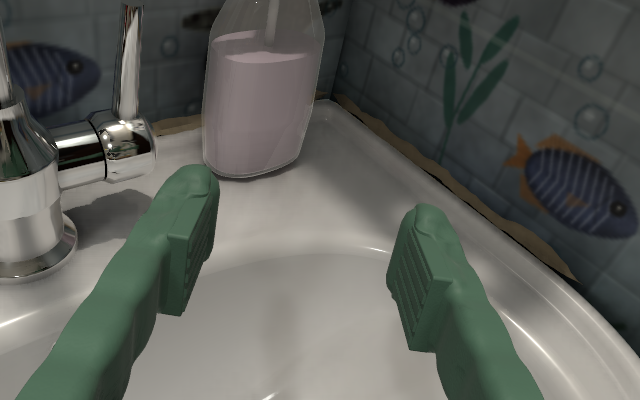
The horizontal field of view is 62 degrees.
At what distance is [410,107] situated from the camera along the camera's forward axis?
396mm

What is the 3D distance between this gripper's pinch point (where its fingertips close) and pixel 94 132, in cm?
14.2

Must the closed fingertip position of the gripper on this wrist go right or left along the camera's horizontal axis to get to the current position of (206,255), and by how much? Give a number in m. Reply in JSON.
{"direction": "left", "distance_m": 0.032}

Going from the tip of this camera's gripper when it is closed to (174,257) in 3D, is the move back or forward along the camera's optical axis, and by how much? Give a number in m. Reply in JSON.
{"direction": "back", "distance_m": 0.039}

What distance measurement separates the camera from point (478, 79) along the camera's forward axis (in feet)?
1.134

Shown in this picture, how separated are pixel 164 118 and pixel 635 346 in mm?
327

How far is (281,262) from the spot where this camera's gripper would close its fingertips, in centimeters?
15.6

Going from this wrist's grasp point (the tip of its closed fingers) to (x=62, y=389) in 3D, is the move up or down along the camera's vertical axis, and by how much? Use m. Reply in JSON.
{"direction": "down", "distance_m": 0.020}

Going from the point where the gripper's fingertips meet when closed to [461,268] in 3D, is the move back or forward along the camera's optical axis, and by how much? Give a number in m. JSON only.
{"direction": "back", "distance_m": 0.026}

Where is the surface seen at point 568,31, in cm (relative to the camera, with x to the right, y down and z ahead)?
(13.6, -9.2, 29.4)

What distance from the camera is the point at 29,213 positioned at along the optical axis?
0.245m

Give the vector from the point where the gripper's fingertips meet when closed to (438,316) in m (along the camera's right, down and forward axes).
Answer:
(0.036, 0.021, -0.032)

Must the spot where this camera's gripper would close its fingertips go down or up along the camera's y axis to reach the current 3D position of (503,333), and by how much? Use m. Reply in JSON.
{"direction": "down", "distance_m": 0.021}

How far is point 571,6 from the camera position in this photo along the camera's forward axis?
28.9cm

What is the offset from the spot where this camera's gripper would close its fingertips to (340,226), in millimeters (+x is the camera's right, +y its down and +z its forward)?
(18, 6, 167)

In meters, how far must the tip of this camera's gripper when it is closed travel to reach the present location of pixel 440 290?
0.052

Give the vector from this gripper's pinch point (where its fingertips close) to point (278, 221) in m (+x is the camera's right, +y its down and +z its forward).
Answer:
(-0.022, 0.003, 0.161)

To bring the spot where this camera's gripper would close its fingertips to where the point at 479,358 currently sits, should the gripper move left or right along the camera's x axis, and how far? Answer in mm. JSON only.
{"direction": "right", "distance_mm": 40}

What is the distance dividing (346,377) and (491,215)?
14.6cm

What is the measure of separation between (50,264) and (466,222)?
0.831ft
